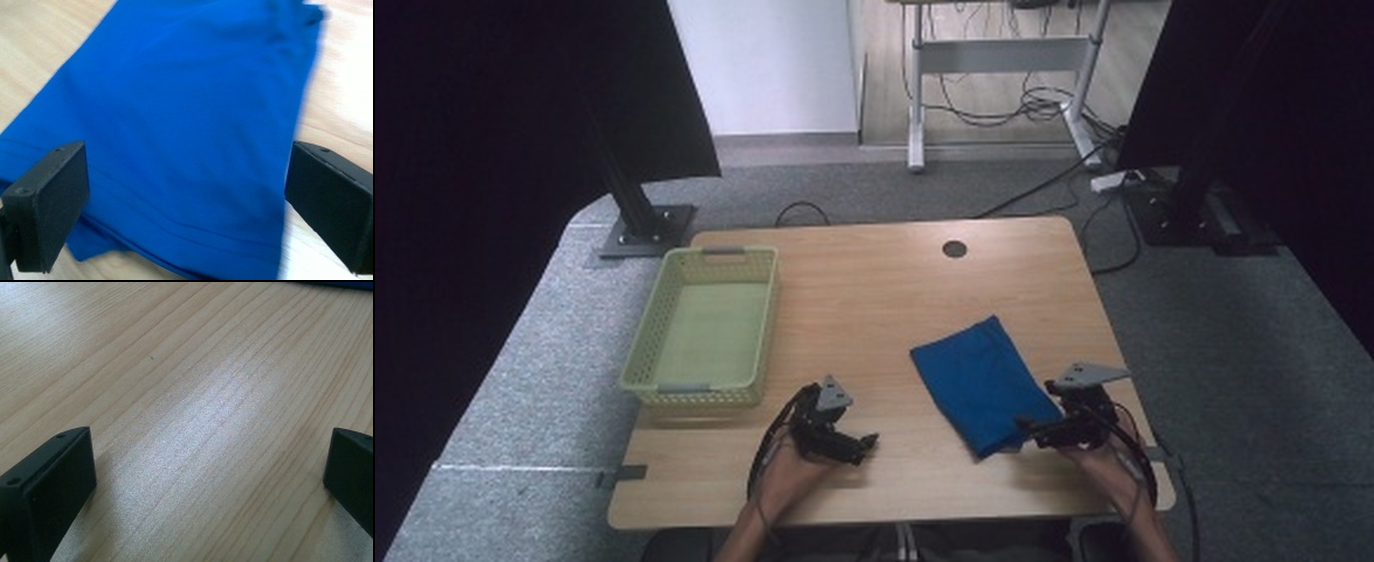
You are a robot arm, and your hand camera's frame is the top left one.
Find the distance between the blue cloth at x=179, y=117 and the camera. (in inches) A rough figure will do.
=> Approx. 6 inches
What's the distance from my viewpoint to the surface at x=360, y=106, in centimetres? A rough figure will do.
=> Approx. 17 centimetres
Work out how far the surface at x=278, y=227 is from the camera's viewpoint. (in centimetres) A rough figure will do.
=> Approx. 11 centimetres
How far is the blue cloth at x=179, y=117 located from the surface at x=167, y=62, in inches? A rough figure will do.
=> Approx. 2 inches
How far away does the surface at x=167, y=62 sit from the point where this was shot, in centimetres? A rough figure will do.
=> Approx. 18 centimetres
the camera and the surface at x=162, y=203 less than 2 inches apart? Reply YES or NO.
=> NO
